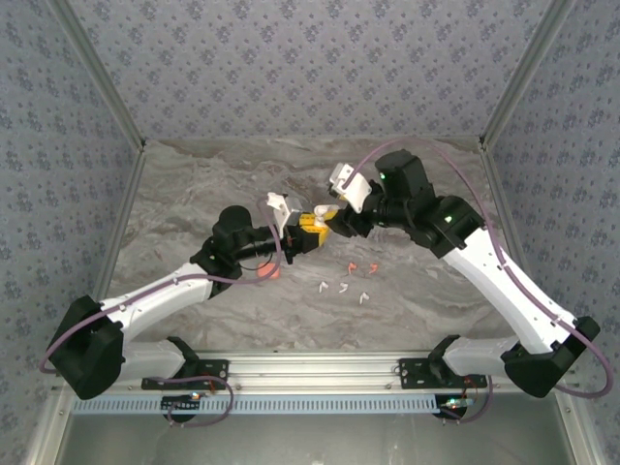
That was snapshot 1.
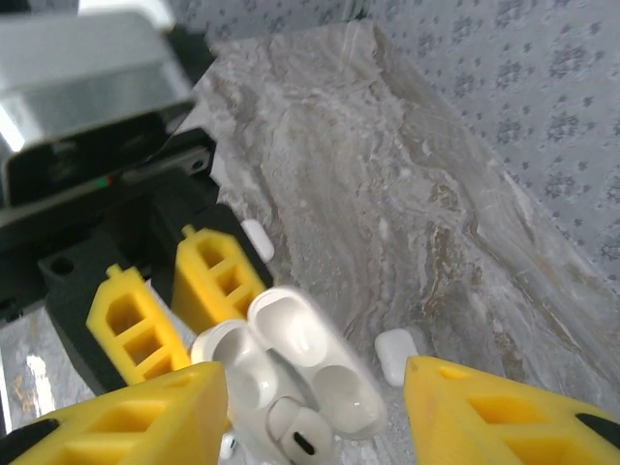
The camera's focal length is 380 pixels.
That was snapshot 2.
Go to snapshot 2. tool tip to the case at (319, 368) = 0.028m
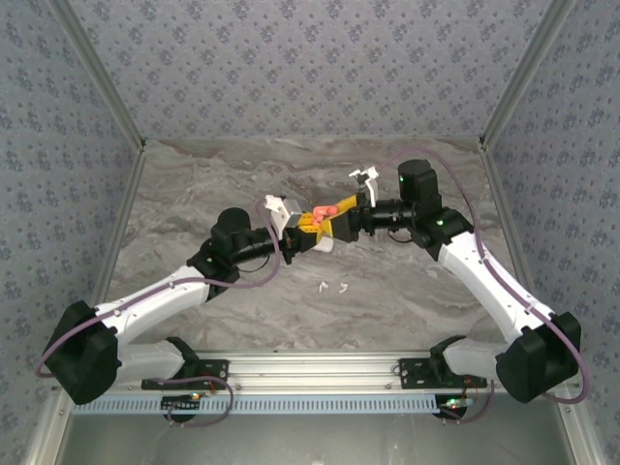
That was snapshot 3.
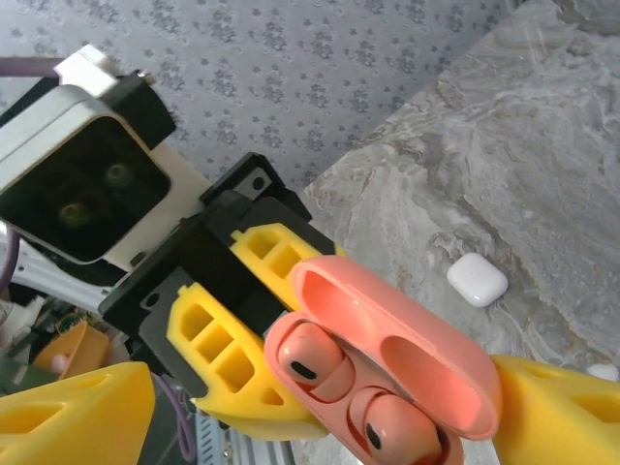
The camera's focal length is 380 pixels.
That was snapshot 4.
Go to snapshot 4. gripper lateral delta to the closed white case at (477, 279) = Right: 0.169m
